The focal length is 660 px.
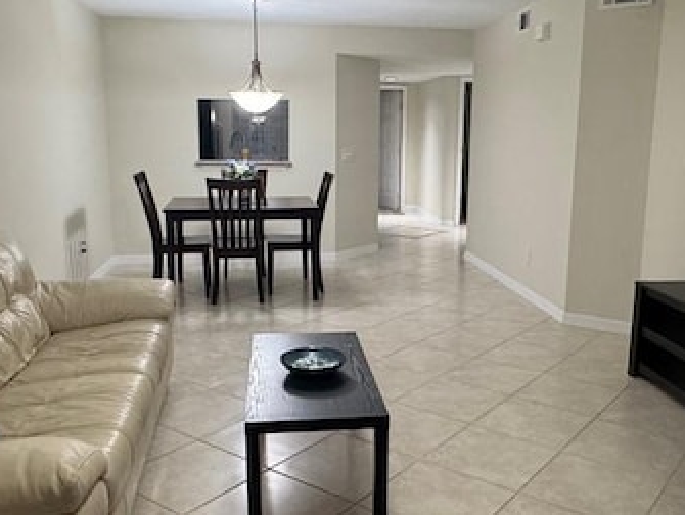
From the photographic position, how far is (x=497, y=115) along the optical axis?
593cm

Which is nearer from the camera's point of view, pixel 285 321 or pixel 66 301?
pixel 66 301

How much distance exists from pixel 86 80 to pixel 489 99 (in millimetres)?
3588

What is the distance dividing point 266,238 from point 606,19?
10.1 ft

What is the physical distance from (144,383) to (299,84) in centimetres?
466

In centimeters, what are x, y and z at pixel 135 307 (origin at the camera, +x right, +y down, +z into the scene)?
(-98, 24, 323)

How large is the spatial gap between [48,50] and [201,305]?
6.88 feet

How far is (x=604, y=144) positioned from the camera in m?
4.35

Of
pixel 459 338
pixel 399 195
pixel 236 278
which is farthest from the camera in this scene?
pixel 399 195

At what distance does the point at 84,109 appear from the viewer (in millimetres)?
5723

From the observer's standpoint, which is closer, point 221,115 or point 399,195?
point 221,115

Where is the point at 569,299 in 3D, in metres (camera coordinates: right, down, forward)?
(1.62, 0.30, 4.64)

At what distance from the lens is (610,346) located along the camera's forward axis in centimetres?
421

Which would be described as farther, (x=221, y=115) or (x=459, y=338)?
(x=221, y=115)

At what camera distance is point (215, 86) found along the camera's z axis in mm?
6524

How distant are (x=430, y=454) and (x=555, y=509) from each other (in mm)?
583

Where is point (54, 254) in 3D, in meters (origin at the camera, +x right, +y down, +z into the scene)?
(-2.02, -0.02, 4.76)

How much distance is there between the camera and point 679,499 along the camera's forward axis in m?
2.43

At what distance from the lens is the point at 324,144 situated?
22.2ft

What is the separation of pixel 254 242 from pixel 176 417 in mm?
2247

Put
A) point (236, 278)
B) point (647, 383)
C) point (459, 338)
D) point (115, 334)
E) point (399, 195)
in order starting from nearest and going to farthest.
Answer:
1. point (115, 334)
2. point (647, 383)
3. point (459, 338)
4. point (236, 278)
5. point (399, 195)

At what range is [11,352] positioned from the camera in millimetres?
2680

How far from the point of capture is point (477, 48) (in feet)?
21.5
